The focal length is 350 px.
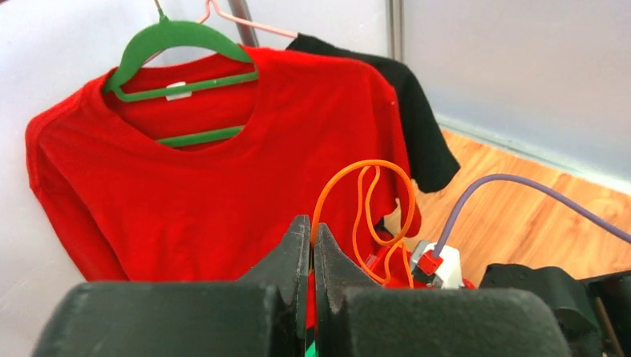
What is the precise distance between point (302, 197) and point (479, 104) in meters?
0.55

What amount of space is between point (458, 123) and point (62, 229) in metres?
0.84

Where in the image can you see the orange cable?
(366, 163)

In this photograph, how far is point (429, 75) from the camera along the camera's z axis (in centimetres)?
84.7

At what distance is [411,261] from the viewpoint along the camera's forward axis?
1.237 ft

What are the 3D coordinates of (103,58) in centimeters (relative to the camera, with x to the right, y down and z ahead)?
(-25.7, -14.5, 41.5)

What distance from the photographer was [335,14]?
675 mm

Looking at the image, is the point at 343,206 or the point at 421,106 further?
the point at 343,206

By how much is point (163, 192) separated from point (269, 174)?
0.14 m

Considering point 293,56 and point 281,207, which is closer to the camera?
point 293,56

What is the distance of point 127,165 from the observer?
409 mm

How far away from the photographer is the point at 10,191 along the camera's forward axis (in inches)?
15.80

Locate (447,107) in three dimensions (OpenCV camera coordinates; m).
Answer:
(0.332, -0.179, 0.873)

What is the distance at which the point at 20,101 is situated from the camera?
374 millimetres

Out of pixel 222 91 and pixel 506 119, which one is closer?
pixel 222 91

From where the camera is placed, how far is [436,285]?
0.36 meters

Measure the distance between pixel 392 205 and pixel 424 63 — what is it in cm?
48.3

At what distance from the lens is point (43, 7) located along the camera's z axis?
1.164 ft
